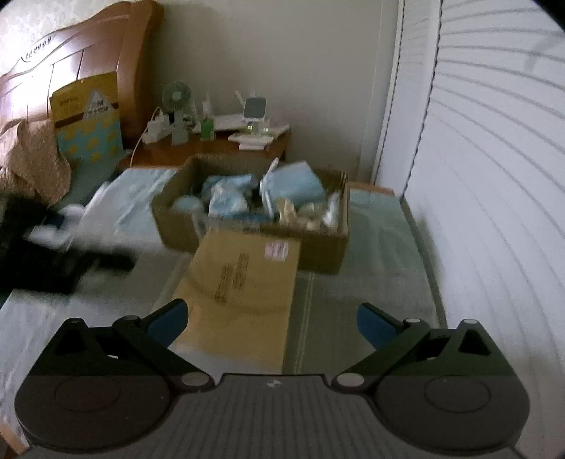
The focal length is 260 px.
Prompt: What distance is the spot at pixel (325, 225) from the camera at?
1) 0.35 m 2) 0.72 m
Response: 1

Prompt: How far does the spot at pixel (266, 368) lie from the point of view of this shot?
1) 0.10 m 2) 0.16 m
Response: 2

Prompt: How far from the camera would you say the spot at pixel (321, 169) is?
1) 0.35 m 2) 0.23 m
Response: 1

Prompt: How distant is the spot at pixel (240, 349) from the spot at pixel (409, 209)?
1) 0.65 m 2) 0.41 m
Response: 2

